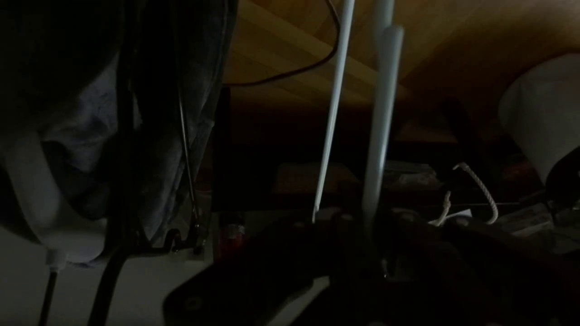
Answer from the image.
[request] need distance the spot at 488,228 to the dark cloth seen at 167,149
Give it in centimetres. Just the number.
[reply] 29.7
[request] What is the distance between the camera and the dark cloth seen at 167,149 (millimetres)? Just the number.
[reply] 337
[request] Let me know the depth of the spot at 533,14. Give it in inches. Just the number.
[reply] 38.4
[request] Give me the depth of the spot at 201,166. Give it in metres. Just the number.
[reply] 1.337
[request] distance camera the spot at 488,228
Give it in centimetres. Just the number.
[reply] 11.6
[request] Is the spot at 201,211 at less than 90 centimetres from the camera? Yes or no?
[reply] No.
